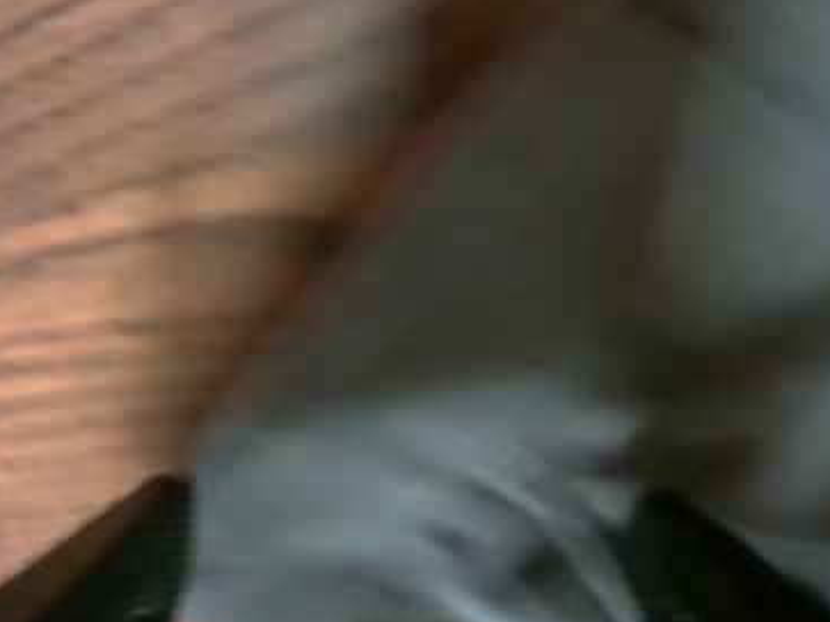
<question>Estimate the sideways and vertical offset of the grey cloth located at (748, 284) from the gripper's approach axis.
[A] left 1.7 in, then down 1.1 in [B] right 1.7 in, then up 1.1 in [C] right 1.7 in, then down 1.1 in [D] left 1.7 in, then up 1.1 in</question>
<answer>[B]</answer>
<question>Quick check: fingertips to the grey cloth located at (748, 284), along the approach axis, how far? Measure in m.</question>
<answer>0.012 m</answer>
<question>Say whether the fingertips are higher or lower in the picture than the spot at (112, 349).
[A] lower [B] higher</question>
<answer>[A]</answer>
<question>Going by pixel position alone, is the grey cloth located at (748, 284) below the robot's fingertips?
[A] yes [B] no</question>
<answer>[B]</answer>
